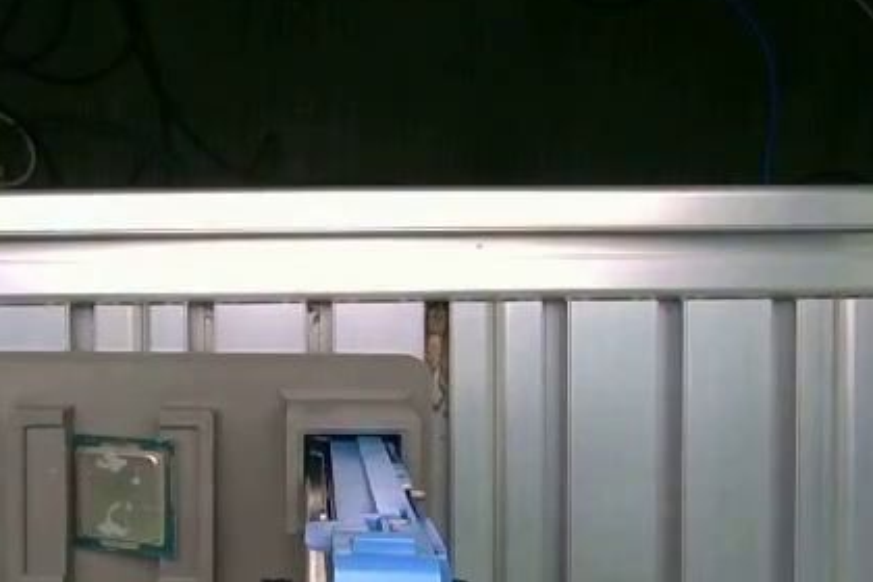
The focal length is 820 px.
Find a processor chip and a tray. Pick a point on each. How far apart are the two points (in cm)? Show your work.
Processor chip: pixel (121, 499), depth ≈ 26.2 cm
Tray: pixel (225, 389), depth ≈ 26.9 cm
Gap across the image ≈ 4.7 cm
Depth gap = 26.9 - 26.2 = 0.7 cm
Distance = sqrt(gap across the image^2 + depth gap^2) = sqrt(4.7^2 + 0.7^2) = 4.8 cm
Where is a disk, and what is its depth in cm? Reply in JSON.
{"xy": [368, 483], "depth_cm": 18.1}
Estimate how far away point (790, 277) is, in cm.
28.1
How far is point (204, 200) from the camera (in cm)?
27.7
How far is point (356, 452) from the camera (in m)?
0.215
